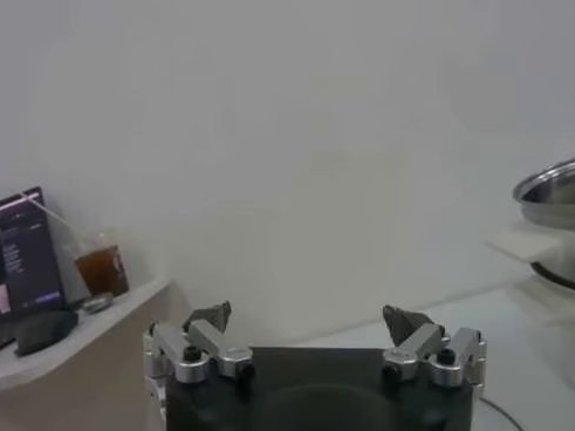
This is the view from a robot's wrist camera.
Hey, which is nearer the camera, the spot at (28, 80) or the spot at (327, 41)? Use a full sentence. Between the spot at (28, 80) and the spot at (327, 41), the one closer to the camera is the spot at (327, 41).
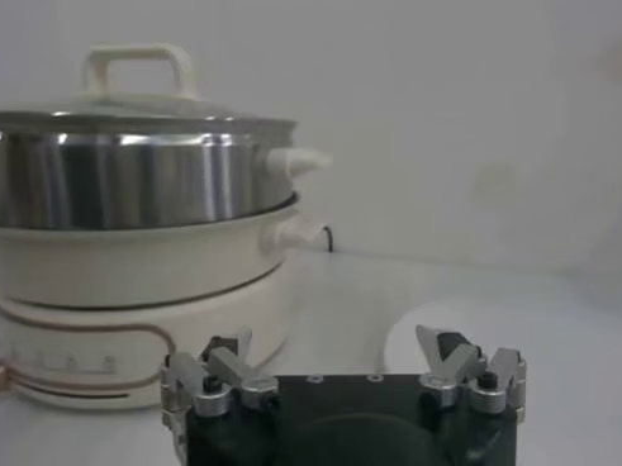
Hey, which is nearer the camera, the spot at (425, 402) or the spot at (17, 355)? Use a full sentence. Between the spot at (425, 402) and the spot at (17, 355), the one closer to the camera is the spot at (425, 402).
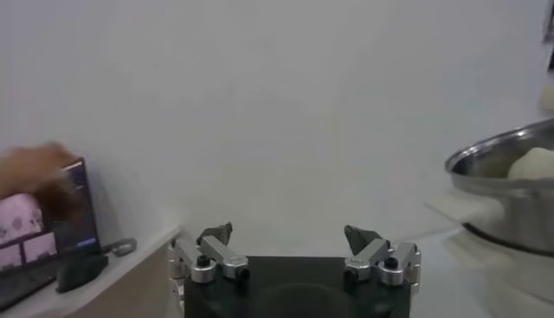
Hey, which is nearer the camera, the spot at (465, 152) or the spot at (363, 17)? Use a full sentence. Between the spot at (465, 152) and the spot at (363, 17), the one closer to the camera is the spot at (465, 152).
